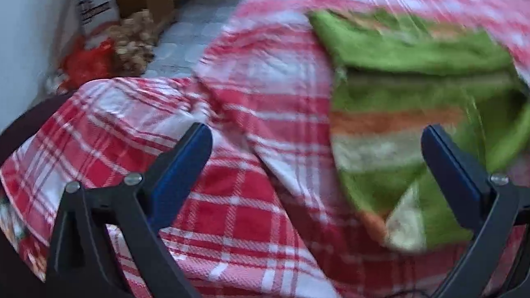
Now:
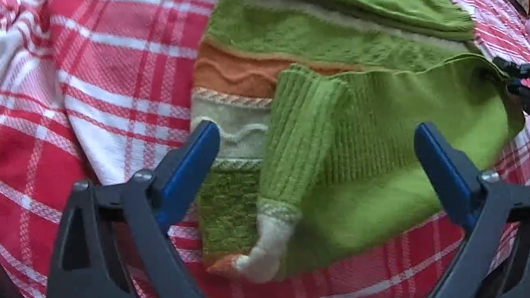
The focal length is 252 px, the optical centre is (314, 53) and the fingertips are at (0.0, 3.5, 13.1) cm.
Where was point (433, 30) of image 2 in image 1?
[479, 73]
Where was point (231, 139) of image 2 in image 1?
[354, 159]
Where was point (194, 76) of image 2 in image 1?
[331, 130]
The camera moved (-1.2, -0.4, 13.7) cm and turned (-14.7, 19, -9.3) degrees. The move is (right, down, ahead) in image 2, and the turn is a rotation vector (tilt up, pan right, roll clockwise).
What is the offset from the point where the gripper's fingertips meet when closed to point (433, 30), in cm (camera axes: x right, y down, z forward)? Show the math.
In image 1: (479, 73)
Lens distortion: too large to triangulate
Estimated depth ≈ 31.6 cm
Right of the camera ≈ 16.3 cm
Down from the camera ≈ -3.1 cm
From the fingertips = (right, down, depth) - fingertips = (16.3, -3.1, 31.6) - (0.0, 3.5, 13.1) = (16.3, -6.6, 18.5) cm
Between the fingers? no
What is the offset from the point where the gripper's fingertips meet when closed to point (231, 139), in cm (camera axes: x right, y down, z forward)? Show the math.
In image 1: (354, 159)
Lens distortion: too large to triangulate
Estimated depth ≈ 12.5 cm
Right of the camera ≈ -4.4 cm
Down from the camera ≈ 4.7 cm
From the fingertips = (right, down, depth) - fingertips = (-4.4, 4.7, 12.5) - (0.0, 3.5, 13.1) = (-4.4, 1.2, -0.6) cm
Between the fingers? maybe
